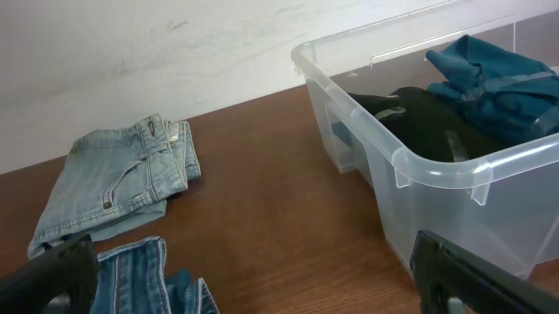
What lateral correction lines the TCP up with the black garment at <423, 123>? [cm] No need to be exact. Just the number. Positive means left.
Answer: -15
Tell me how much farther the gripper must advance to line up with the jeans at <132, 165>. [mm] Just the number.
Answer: 331
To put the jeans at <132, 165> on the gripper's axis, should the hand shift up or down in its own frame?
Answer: down
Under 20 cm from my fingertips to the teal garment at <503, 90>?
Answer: no
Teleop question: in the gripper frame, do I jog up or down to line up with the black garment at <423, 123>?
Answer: down
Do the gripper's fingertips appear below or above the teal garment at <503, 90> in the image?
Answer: below
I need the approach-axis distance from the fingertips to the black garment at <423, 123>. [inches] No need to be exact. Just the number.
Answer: 8
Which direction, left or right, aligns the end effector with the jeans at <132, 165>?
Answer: left
